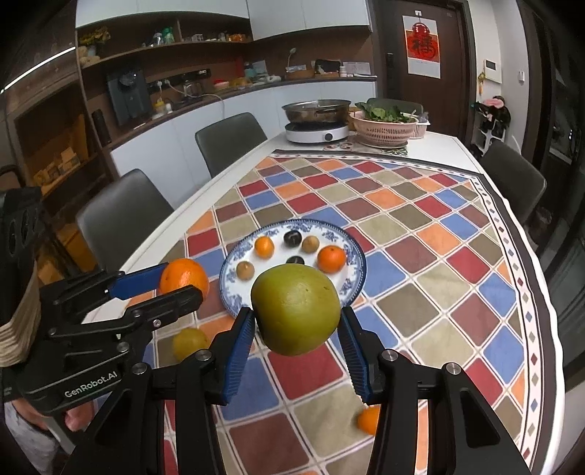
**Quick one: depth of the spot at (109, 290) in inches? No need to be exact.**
Roughly 5 in from the viewpoint.

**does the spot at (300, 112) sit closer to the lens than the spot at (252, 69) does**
Yes

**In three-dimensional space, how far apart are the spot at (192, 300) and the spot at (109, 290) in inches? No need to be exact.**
My estimate is 3 in.

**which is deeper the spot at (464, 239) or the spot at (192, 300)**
Farther: the spot at (464, 239)

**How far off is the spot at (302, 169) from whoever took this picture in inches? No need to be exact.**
It's roughly 24 in from the lens.

